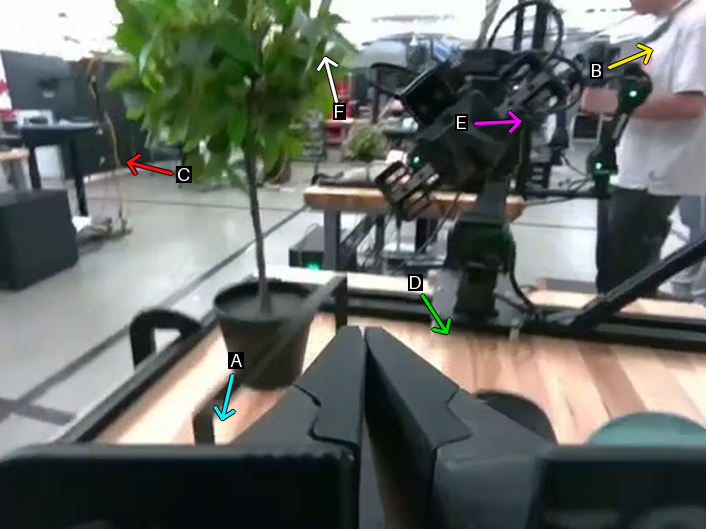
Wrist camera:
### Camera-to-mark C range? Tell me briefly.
Somewhere near 209.0 inches.

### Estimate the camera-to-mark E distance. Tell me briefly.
Close to 18.6 inches.

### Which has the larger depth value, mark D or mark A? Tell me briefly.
The farther one is mark D.

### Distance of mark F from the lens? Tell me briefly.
Estimated at 17.6 inches.

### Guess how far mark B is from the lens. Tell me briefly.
About 64.1 inches.

